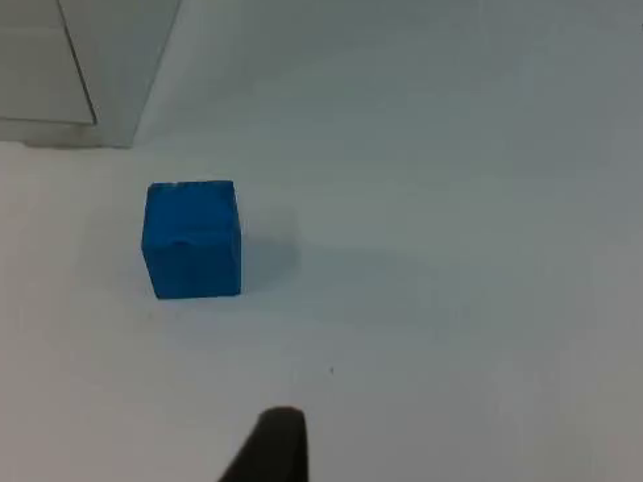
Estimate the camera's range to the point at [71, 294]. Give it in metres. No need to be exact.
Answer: 0.48 m.
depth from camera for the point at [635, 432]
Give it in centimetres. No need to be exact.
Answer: 42 cm.
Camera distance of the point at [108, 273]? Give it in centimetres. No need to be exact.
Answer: 49 cm.
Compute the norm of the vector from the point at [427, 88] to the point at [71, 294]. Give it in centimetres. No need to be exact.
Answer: 30 cm.
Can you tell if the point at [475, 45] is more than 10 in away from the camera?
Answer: Yes.
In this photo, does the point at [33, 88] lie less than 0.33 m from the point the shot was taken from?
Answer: No.
